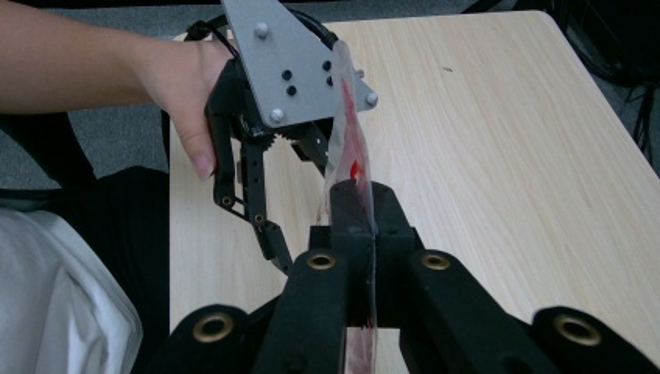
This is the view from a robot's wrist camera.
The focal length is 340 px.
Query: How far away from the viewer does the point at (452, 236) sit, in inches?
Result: 14.7 in
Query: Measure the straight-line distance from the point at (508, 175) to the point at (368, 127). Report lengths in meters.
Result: 0.181 m
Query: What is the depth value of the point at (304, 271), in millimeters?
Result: 69 mm
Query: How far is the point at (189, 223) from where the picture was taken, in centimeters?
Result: 35.7 cm
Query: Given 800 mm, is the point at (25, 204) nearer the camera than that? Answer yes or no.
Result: Yes
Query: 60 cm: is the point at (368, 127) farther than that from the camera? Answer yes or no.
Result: No
